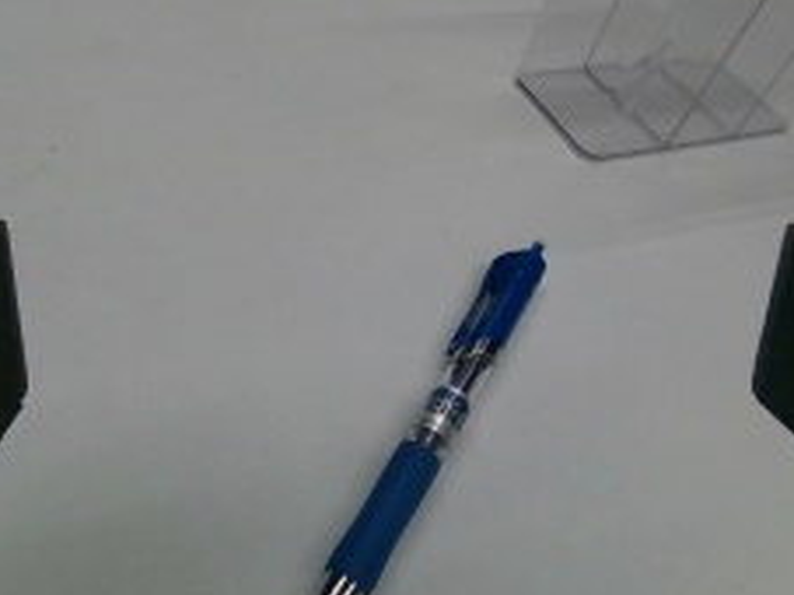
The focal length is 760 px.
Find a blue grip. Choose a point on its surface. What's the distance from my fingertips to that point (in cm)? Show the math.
Where the fingertips would meet: at (407, 255), depth ≈ 11.2 cm
Blue grip: at (362, 551), depth ≈ 16.8 cm
Ahead = object depth - fingertip depth = 16.8 - 11.2 = 5.6 cm
Right of the fingertips ≈ -0.5 cm
Down from the fingertips ≈ 6.6 cm
Distance = √(ahead² + right² + down²) = √(5.6² + (-0.5)² + 6.6²) = 8.7 cm
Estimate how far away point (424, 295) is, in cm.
23.6
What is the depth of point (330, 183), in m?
0.26
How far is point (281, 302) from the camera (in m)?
0.22
